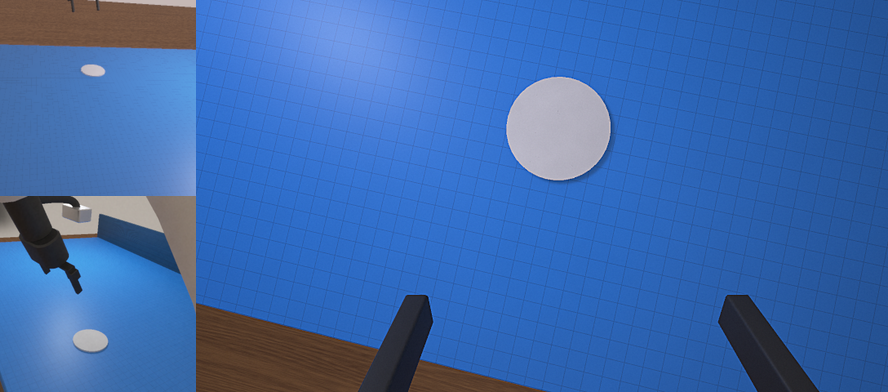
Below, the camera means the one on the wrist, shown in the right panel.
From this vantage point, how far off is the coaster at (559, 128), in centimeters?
approx. 31.5 centimeters
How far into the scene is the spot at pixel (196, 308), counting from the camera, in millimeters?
approx. 1220 millimeters
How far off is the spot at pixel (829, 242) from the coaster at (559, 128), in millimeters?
approx. 255 millimeters
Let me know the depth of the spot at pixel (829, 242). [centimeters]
approx. 30.3 centimeters
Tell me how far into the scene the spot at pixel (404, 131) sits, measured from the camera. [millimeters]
approx. 326 millimeters
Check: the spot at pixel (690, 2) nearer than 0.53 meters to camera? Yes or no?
yes
